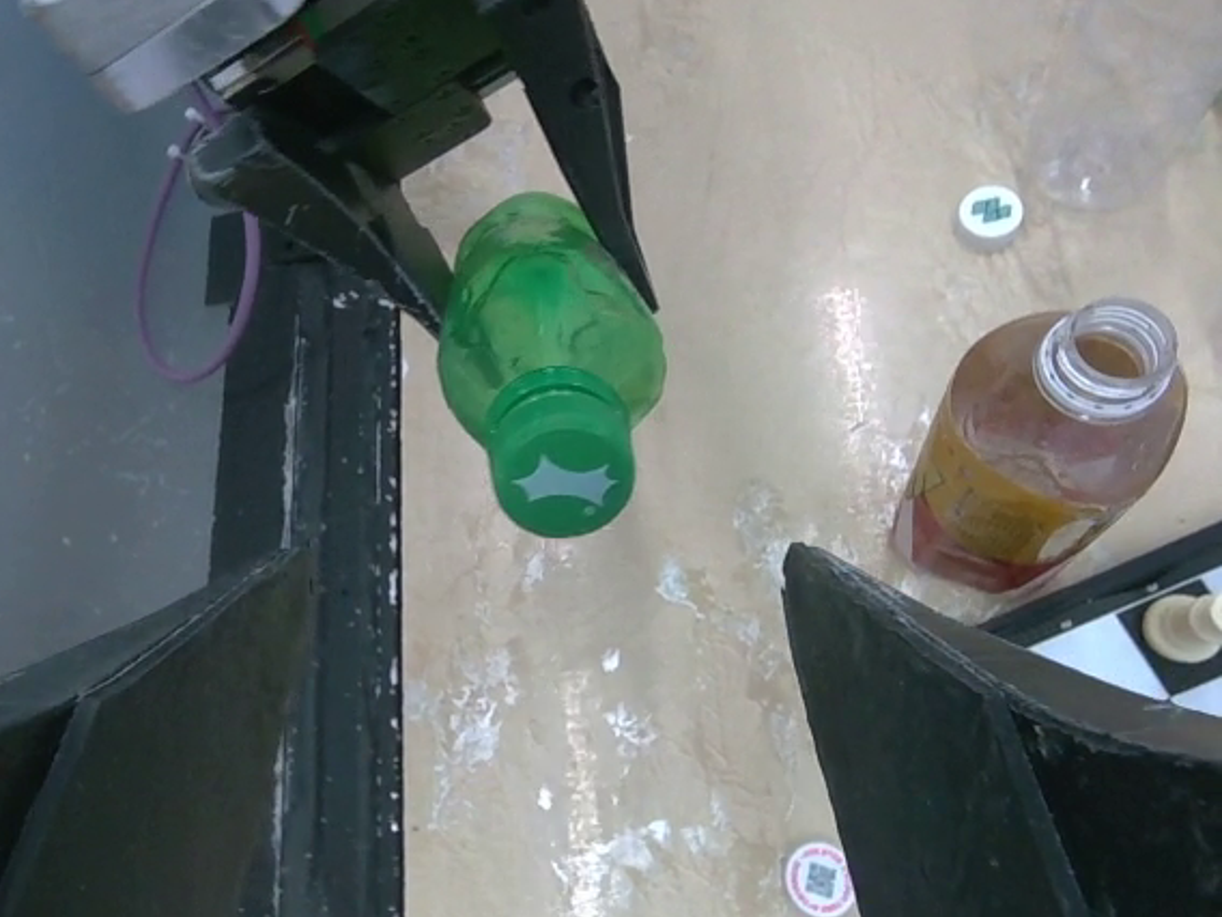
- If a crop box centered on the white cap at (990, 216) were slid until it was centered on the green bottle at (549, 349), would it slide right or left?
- left
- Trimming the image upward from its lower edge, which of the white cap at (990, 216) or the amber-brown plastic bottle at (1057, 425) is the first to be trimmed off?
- the amber-brown plastic bottle
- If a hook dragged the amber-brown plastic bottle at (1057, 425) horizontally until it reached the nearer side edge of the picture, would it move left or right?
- right
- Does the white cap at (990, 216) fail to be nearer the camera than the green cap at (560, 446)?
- yes
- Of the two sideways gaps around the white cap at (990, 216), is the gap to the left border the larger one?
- yes
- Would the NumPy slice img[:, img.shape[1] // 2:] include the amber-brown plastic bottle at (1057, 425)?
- yes
